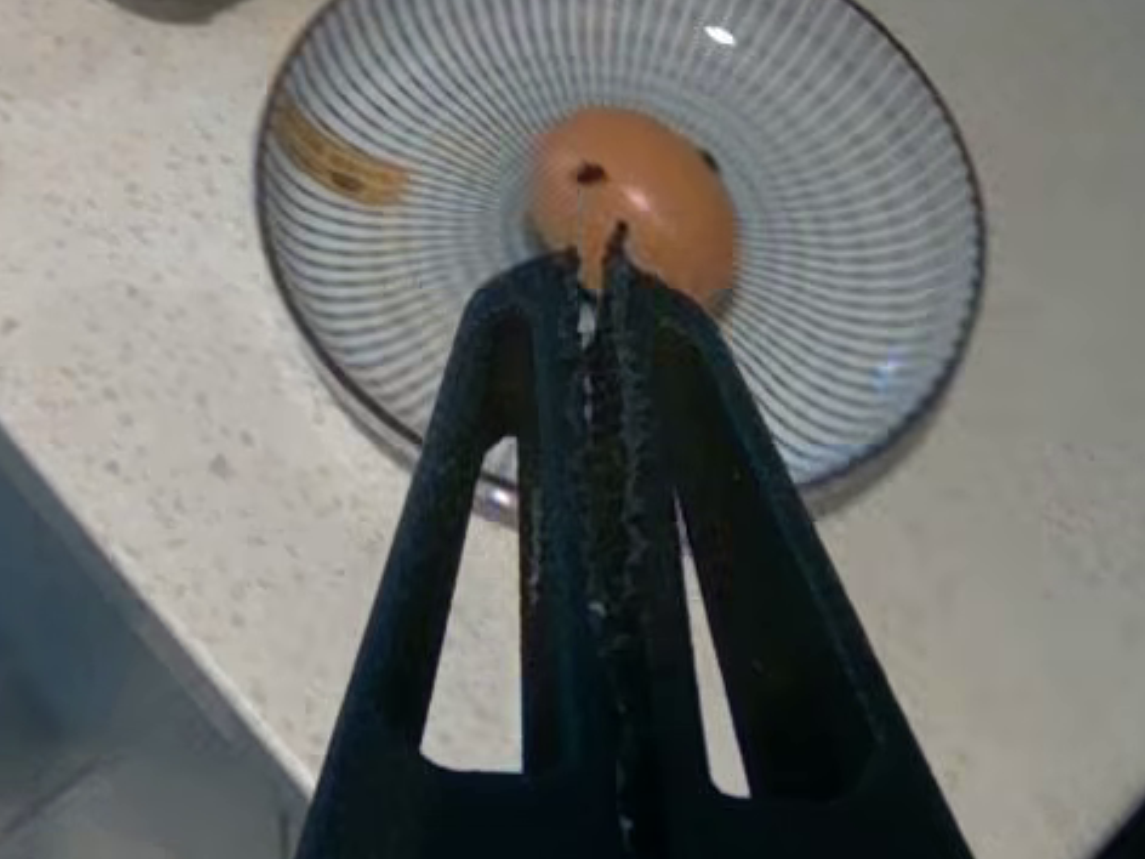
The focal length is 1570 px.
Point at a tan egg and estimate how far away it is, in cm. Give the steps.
Position in the image: (622, 171)
Edges: (533, 187), (737, 220)
Size in the image = √((737 - 533)² + (220 - 187)²) = 207 px
Real size ≈ 4.9 cm
Distance from the camera = focal length × real size / size in the image = 1570 × 4.9 / 207 = 37.2 cm
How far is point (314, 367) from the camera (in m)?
0.389
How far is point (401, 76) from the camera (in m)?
0.426
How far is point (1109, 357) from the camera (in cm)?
41.0
